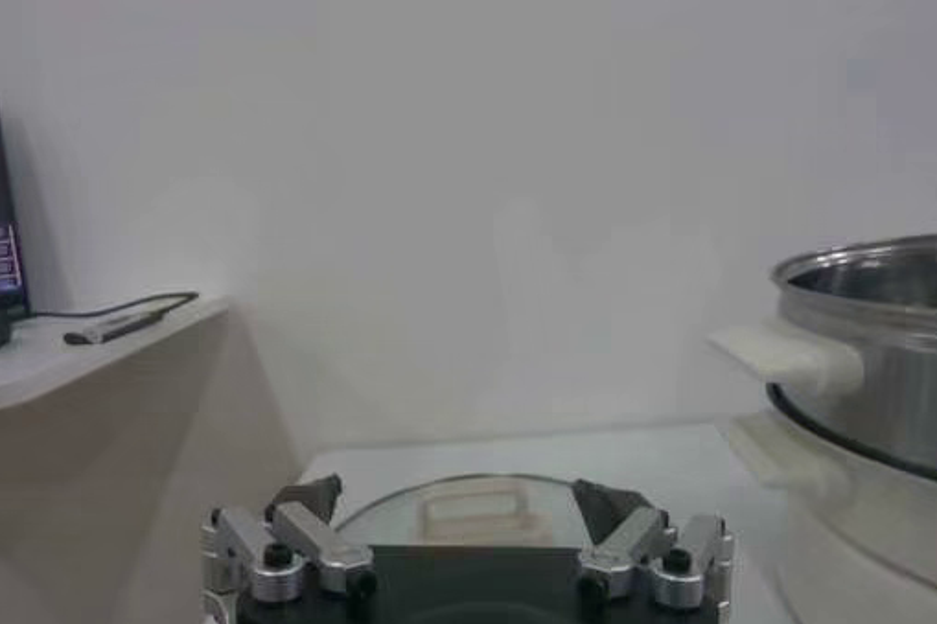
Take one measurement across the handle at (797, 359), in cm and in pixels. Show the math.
True span ≈ 8.3 cm
Opposite edges: (717, 333), (861, 381)
Span in pixels = sqrt((861 - 717)^2 + (381 - 333)^2) = 152 px
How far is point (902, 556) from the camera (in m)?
0.284
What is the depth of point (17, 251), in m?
0.688
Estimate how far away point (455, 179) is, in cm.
65.9
